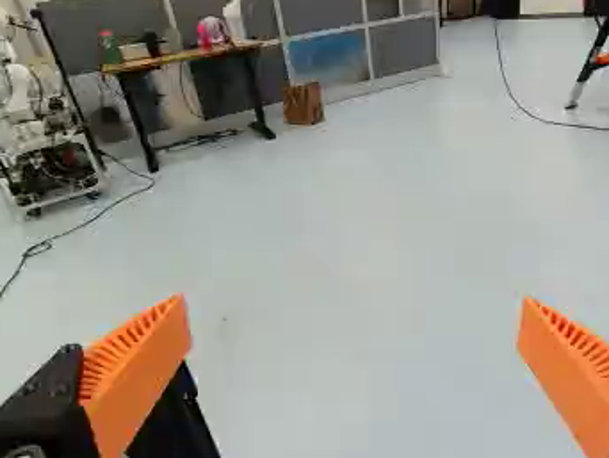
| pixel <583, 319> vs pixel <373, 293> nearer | pixel <583, 319> |
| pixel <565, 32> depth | 5.96 meters |
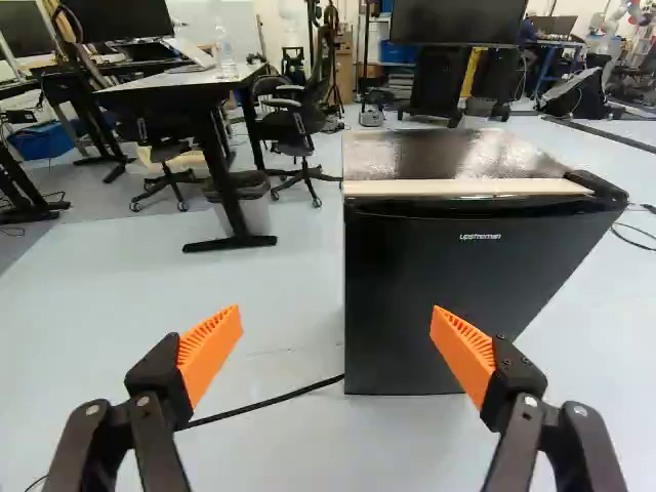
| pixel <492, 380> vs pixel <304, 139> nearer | pixel <492, 380> |
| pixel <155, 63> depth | 1.44 meters |
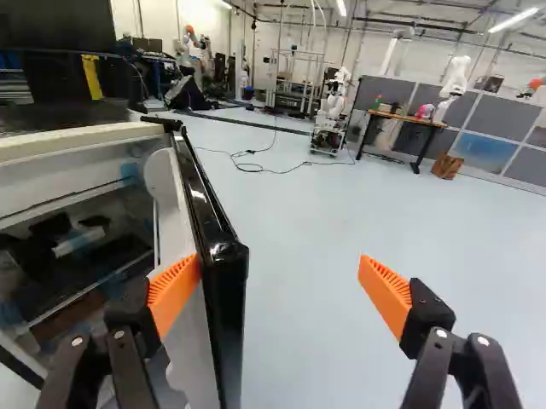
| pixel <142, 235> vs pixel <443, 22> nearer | pixel <142, 235> |
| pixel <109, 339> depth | 0.10 meters |
